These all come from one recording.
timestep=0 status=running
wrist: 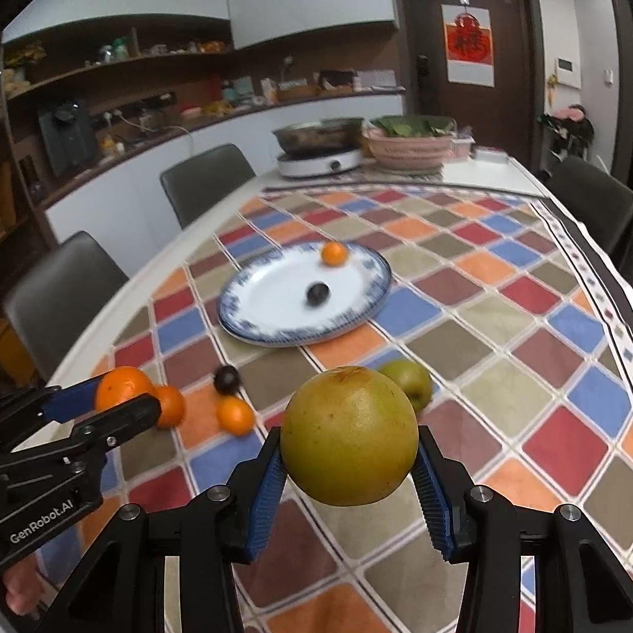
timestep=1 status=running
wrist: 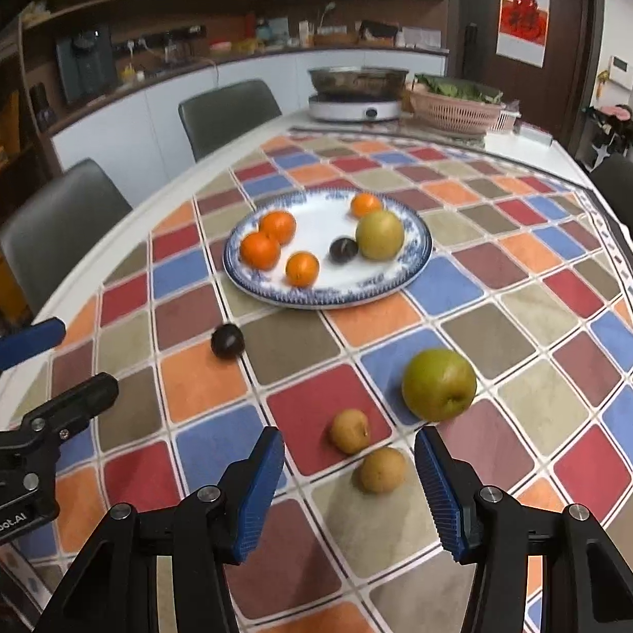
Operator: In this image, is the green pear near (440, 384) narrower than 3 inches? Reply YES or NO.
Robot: YES
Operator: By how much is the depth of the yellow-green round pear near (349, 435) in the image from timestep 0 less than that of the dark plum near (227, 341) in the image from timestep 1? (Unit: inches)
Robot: 5.4 inches
